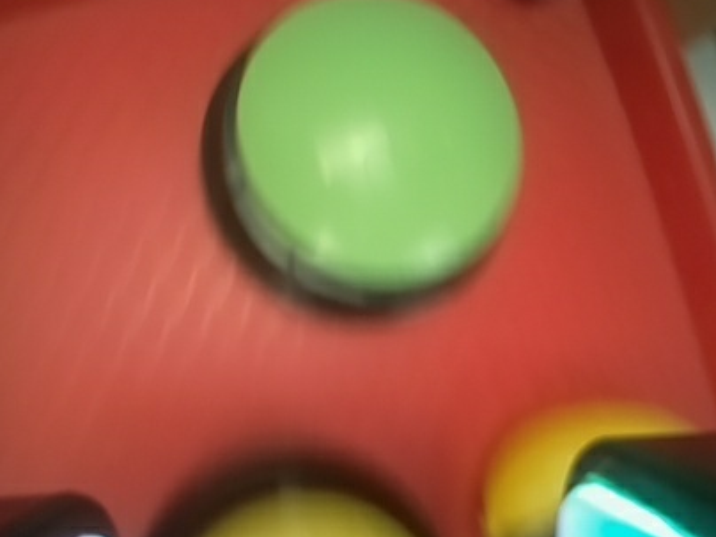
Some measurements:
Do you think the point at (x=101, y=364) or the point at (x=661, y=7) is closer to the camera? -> the point at (x=101, y=364)
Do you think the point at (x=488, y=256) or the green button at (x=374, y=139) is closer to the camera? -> the green button at (x=374, y=139)
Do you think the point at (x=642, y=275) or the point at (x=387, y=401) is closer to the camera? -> the point at (x=387, y=401)
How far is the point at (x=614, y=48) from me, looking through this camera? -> about 7.7 inches
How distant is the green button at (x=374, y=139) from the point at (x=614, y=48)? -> about 4.2 inches
